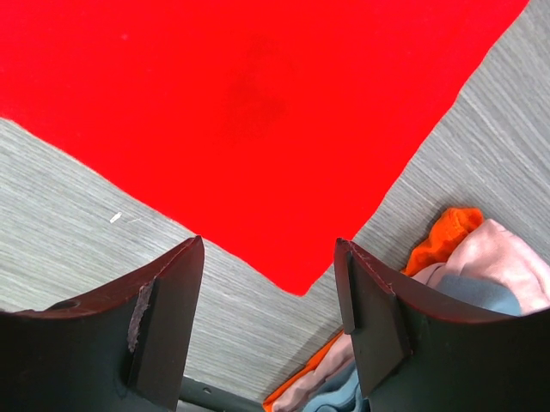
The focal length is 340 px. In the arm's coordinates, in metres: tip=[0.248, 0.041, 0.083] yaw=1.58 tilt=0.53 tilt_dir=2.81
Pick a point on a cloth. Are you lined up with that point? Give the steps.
Cloth: at (491, 255)
Where the gripper would land: (250, 193)
Error right in the image: about 0.147 m
Error up in the image: about -0.034 m
Image right, in the arm's axes = (cos(yaw), sin(yaw)) = (cos(1.58), sin(1.58)) = (-0.009, 1.000)
Image up, in the arm's axes = (-sin(yaw), cos(yaw)) = (-1.000, -0.009)
Move = error right * image right + error up * image up = 0.147 * (-0.009, 1.000) + (-0.034) * (-1.000, -0.009) = (0.033, 0.147) m
Target = tip + move = (0.248, 0.041) + (0.033, 0.147) = (0.281, 0.188) m
Distance to move = sqrt(0.033^2 + 0.147^2) = 0.151 m
Lined up (within 0.02 m)? 0.151 >= 0.02, so no
